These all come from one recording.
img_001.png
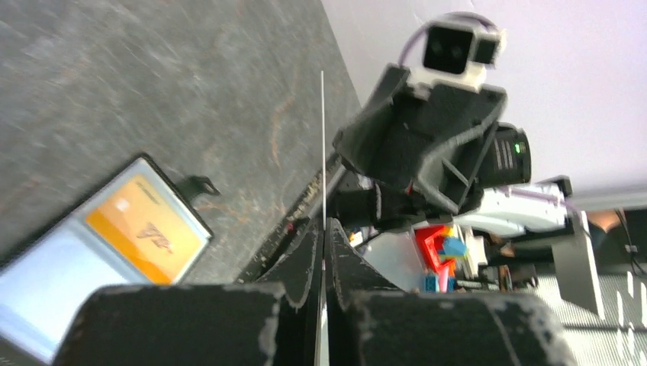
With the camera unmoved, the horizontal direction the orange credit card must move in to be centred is right.
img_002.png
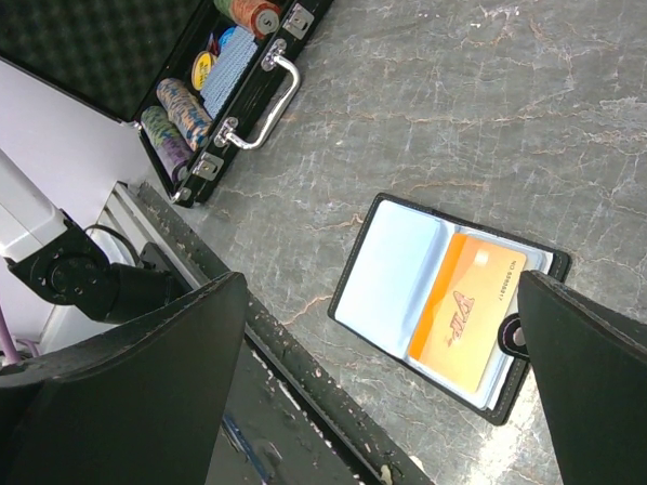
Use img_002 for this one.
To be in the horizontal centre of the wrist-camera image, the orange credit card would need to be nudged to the left.
